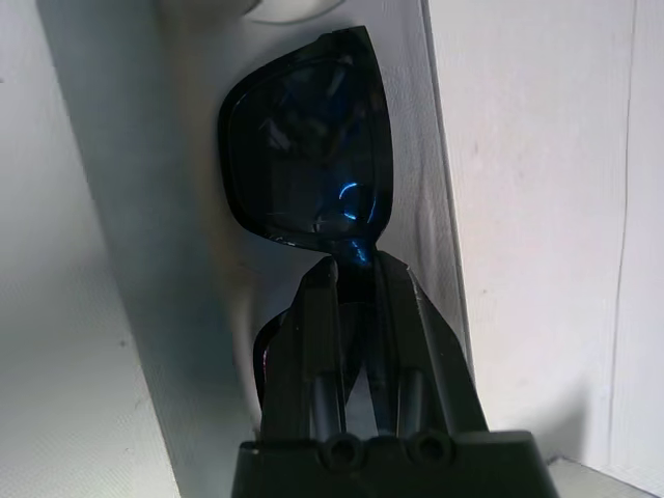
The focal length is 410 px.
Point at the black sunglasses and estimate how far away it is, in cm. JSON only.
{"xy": [306, 134], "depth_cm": 12.2}
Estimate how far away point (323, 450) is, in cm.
6.2
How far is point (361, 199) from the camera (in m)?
0.125
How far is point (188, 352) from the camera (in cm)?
12.7
